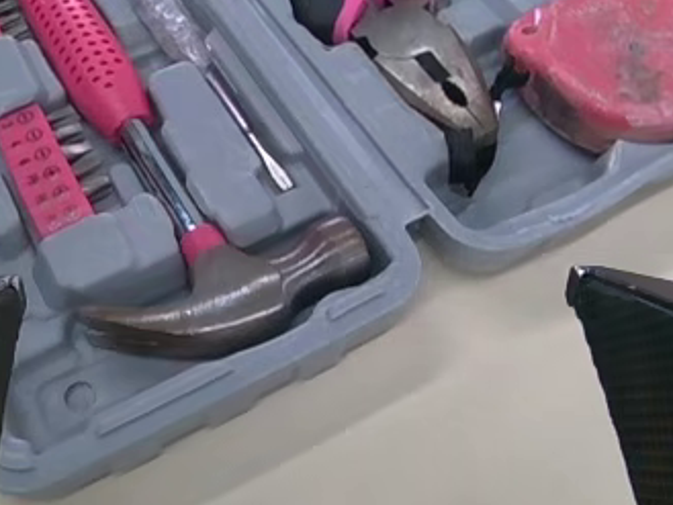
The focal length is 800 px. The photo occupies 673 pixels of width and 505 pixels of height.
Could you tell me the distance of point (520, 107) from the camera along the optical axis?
0.251 m

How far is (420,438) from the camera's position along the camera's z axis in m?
0.208

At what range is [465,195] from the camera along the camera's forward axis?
0.760 ft

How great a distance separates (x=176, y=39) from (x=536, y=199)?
0.390 feet

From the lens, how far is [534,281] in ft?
0.764

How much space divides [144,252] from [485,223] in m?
0.093

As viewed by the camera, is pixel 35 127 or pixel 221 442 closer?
pixel 221 442

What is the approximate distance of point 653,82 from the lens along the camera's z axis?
0.784 feet

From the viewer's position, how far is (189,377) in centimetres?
19.0

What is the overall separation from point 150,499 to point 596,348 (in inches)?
5.14

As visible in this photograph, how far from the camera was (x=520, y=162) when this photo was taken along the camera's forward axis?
0.240 meters

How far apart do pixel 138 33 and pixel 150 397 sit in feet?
0.418

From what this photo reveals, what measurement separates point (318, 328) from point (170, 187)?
6.1cm

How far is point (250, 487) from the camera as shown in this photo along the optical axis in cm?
19.9

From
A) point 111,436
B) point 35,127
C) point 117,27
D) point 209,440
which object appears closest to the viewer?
point 111,436

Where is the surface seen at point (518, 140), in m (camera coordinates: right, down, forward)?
(0.052, -0.033, 0.245)

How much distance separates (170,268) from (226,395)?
40 millimetres

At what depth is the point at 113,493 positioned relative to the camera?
0.195 m

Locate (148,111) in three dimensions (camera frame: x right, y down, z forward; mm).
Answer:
(-56, -42, 235)

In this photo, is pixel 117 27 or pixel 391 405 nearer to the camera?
pixel 391 405

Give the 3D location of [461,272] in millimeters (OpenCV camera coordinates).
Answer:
(34, 5, 232)

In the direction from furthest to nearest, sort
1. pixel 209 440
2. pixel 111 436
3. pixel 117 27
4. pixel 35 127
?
1. pixel 117 27
2. pixel 35 127
3. pixel 209 440
4. pixel 111 436
